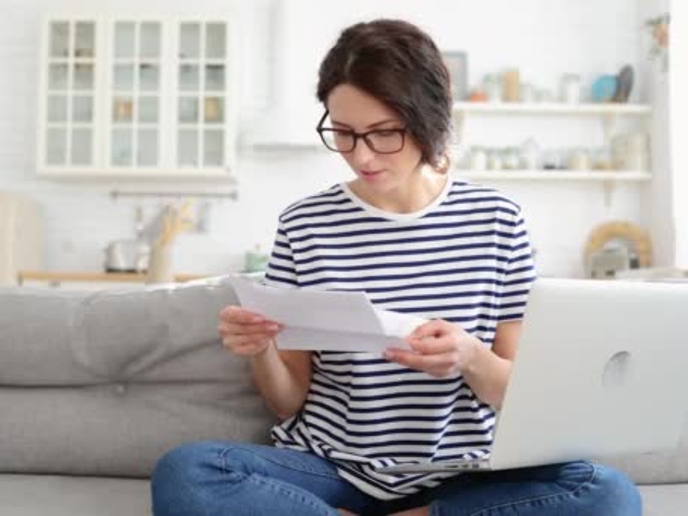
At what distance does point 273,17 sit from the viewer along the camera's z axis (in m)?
5.15

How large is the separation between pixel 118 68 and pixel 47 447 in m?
3.78

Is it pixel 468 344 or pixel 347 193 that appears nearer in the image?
pixel 468 344

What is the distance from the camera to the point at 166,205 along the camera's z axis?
198 inches

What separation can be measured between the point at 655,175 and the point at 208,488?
4.18m

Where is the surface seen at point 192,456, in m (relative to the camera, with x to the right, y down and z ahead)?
(-0.22, 0.28, 1.23)

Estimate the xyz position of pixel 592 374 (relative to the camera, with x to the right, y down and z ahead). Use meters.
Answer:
(0.32, 0.15, 1.14)

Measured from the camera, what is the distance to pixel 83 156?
4876 millimetres

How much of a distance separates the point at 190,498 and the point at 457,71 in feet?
13.8

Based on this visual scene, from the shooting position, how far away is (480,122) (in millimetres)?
5080

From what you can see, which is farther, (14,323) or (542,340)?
(14,323)

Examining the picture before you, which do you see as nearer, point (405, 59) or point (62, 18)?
point (405, 59)

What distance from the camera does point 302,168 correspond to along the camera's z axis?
5.12 meters

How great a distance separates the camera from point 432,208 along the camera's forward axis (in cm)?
143

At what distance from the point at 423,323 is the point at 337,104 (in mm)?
393

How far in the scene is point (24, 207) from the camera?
4.70 meters

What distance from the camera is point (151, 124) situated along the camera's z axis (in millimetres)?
4900

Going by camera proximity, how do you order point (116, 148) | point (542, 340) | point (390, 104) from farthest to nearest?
point (116, 148) > point (390, 104) > point (542, 340)

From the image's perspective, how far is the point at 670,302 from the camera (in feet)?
3.83

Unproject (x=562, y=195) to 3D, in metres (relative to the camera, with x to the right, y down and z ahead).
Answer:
(1.28, -0.37, 5.09)

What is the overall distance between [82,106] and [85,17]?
50 cm

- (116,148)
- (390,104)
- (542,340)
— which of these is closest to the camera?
(542,340)

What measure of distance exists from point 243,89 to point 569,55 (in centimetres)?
195
